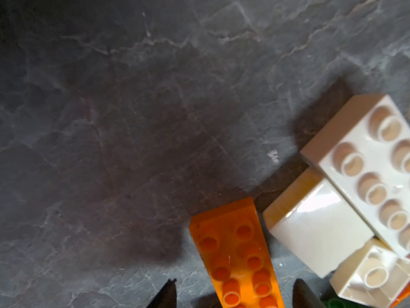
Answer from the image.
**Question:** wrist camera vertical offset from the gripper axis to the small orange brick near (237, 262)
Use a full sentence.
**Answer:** From the hand camera's perspective, the small orange brick near (237, 262) is offset from the gripper centerline by 0.010m up.

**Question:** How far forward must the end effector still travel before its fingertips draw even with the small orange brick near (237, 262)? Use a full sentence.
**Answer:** The fingertips would draw even with the small orange brick near (237, 262) after a forward move of 0.007m.

